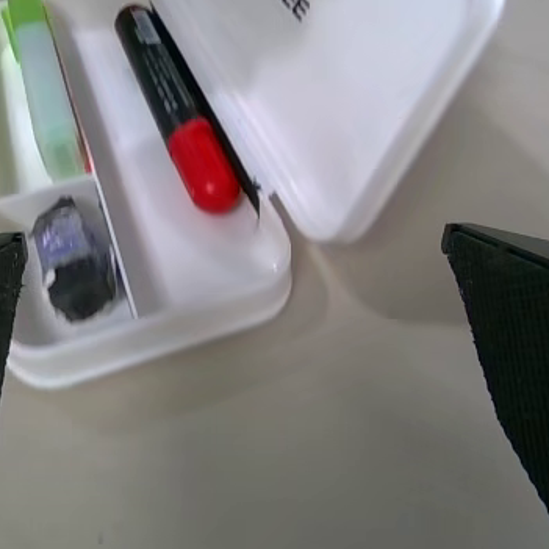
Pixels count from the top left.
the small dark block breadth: 0.023 meters
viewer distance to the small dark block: 0.198 meters
